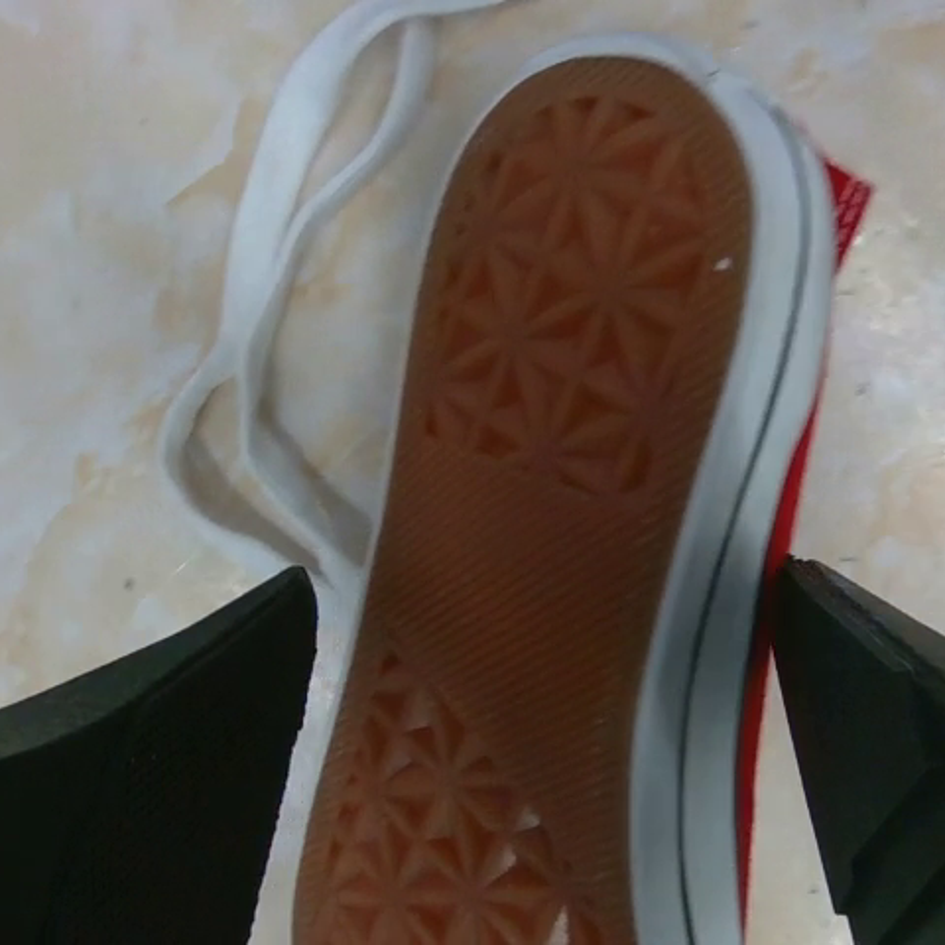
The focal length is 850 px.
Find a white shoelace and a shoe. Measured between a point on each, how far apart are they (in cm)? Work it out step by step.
White shoelace: pixel (276, 221), depth ≈ 16.9 cm
Shoe: pixel (524, 818), depth ≈ 12.6 cm
Gap in the image plane ≈ 11.3 cm
Depth gap = 16.9 - 12.6 = 4.3 cm
Straight-line distance = sqrt(gap in the image plane^2 + depth gap^2) = sqrt(11.3^2 + 4.3^2) = 12.1 cm
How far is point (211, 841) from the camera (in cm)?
10.4
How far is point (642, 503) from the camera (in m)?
0.117
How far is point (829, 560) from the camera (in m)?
0.179
